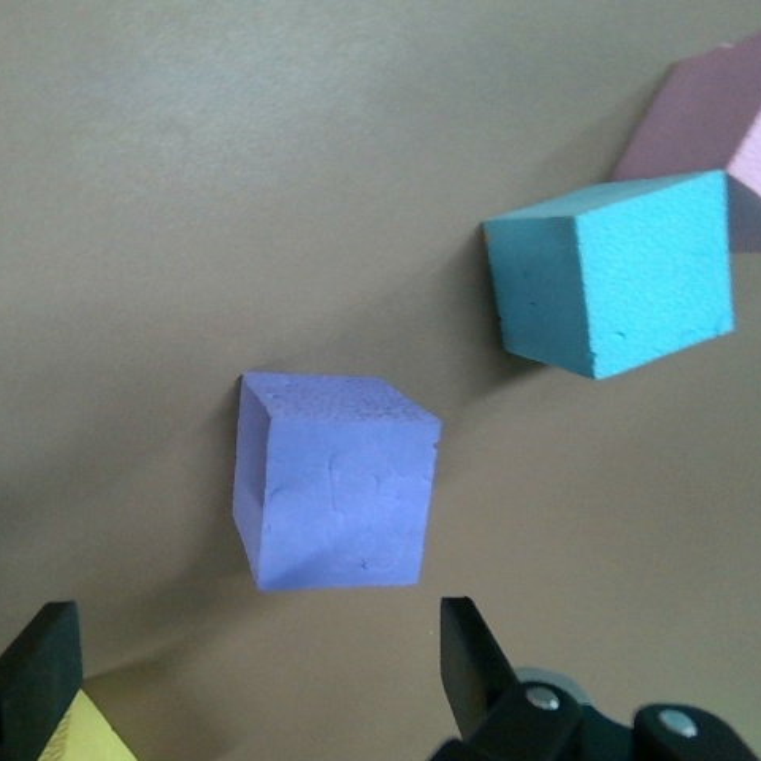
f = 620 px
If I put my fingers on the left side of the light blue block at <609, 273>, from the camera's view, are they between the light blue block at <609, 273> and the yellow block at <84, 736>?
Yes
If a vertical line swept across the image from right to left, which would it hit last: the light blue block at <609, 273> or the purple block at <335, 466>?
The purple block
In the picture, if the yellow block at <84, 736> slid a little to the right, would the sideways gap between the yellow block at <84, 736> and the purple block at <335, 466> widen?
No
